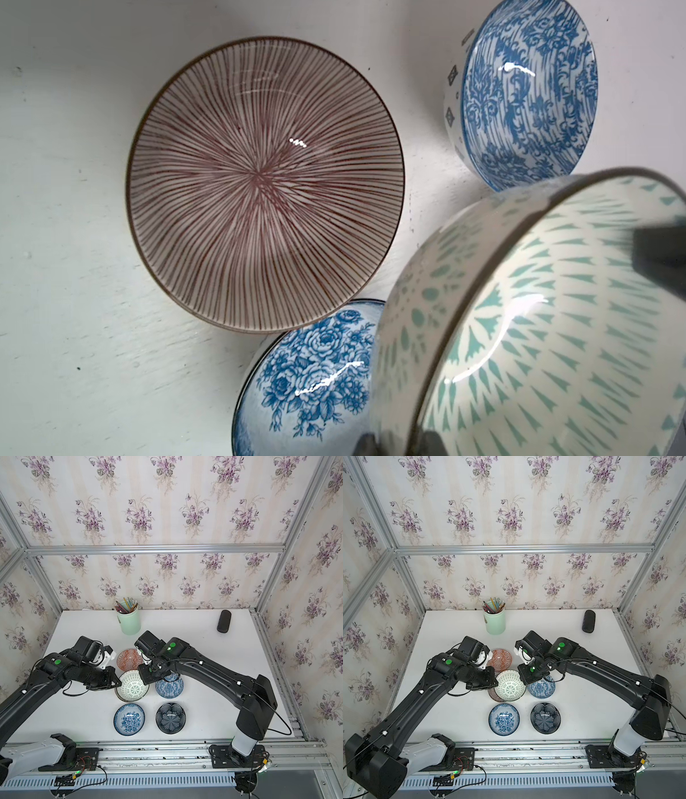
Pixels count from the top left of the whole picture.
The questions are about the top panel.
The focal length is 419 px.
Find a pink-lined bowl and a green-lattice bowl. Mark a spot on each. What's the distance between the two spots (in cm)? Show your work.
Pink-lined bowl: pixel (264, 183), depth ≈ 21.3 cm
Green-lattice bowl: pixel (556, 362), depth ≈ 15.7 cm
Offset across the image ≈ 14.4 cm
Depth offset = 21.3 − 15.7 = 5.6 cm
Total distance = √(offset across the image² + depth offset²) = √(14.4² + 5.6²) = 15.5 cm
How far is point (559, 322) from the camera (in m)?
0.16
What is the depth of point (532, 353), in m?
0.16
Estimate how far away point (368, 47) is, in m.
0.26
